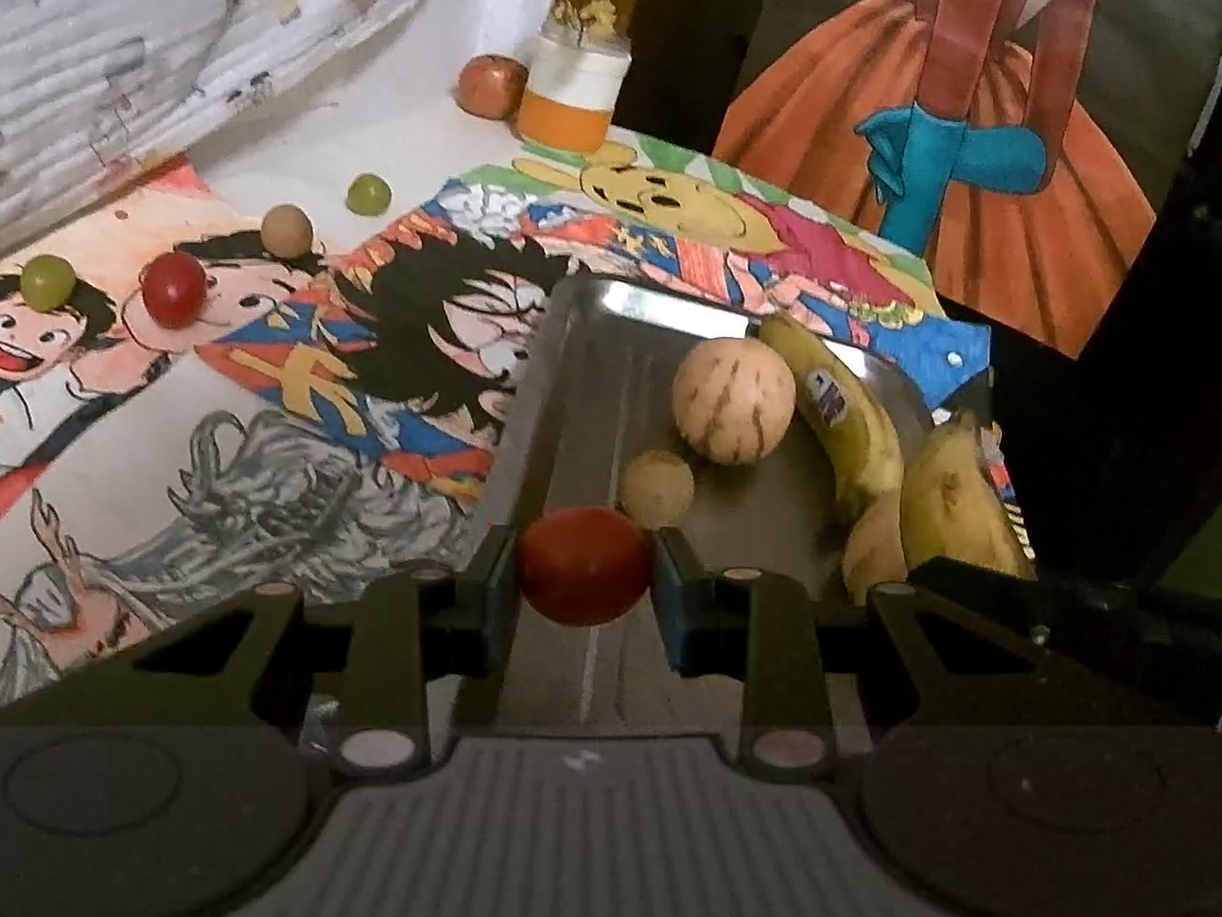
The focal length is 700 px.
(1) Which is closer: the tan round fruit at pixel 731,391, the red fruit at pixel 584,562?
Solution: the red fruit
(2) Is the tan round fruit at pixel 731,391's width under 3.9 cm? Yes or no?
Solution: no
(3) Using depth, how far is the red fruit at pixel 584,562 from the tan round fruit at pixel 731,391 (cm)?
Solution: 15 cm
